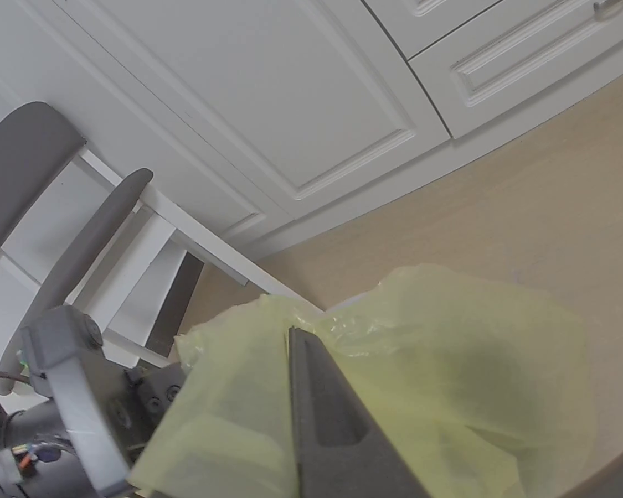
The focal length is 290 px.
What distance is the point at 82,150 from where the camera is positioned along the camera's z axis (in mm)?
535

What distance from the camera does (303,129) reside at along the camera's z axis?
0.505 m

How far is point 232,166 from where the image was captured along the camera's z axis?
23.15 inches

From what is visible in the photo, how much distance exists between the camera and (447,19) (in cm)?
32.1

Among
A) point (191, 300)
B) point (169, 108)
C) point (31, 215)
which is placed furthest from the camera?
point (191, 300)

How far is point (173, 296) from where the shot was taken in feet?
3.260

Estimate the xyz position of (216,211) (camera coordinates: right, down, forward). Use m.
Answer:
(-0.246, -0.092, 0.712)

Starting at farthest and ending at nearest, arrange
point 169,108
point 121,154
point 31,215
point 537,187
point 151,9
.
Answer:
1. point 31,215
2. point 121,154
3. point 169,108
4. point 537,187
5. point 151,9

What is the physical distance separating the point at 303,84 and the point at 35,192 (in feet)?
2.121

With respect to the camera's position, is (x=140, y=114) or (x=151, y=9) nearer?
(x=151, y=9)

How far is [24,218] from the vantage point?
62.6 cm

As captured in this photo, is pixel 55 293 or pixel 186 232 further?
pixel 186 232

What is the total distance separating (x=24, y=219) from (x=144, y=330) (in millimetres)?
533

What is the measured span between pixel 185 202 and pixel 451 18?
700 millimetres

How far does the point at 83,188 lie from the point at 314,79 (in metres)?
0.892

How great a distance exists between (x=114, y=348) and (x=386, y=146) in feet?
3.126

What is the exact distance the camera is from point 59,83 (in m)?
0.424

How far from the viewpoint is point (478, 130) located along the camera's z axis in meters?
0.474

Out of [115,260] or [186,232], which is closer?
[115,260]

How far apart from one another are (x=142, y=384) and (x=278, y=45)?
1.533 ft

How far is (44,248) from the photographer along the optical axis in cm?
66.9

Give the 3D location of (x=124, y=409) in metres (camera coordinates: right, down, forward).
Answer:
(-0.064, 0.061, 0.086)

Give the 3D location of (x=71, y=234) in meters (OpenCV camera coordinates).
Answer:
(-0.775, -0.009, 0.747)
